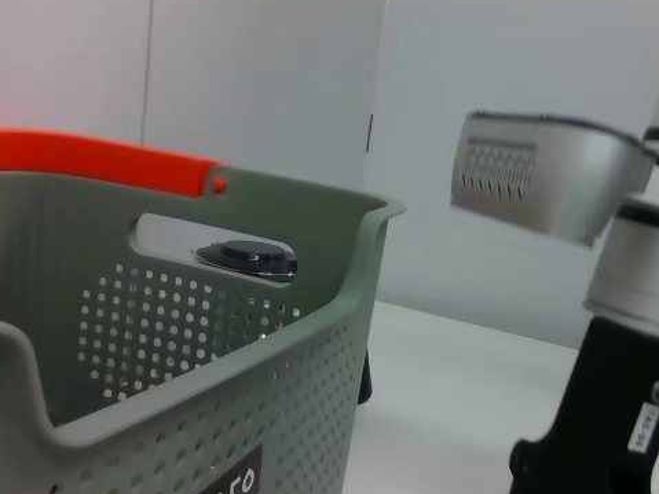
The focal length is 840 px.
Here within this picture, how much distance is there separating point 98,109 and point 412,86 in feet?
1.519

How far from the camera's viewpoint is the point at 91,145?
1.677ft

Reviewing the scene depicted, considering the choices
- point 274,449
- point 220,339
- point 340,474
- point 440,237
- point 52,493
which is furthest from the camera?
point 440,237

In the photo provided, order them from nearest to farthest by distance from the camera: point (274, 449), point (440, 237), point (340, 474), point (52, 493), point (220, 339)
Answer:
point (52, 493)
point (274, 449)
point (340, 474)
point (220, 339)
point (440, 237)

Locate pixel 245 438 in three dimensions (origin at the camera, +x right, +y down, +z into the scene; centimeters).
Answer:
(-3.0, 6.9, 30.0)

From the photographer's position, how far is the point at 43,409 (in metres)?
0.195

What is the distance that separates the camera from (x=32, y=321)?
0.524 metres

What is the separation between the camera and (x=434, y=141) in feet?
3.137

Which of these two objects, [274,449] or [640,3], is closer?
[274,449]

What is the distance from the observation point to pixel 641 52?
0.862 meters

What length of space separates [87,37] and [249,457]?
1.159 feet

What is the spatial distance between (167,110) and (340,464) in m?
0.336

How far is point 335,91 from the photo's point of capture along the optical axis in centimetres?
88.8

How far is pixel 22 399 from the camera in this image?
0.190 meters

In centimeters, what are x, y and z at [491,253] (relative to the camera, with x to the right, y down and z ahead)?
(18.5, 0.8, 94.9)

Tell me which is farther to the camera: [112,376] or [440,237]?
[440,237]

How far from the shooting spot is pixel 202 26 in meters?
0.666

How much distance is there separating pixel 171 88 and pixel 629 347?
1.382 ft

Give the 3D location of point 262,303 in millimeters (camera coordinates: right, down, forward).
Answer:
(-39, 33, 483)

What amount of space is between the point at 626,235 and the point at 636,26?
0.586m

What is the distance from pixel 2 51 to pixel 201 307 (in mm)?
187

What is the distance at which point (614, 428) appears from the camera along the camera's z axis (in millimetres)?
343

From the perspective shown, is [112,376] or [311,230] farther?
[112,376]
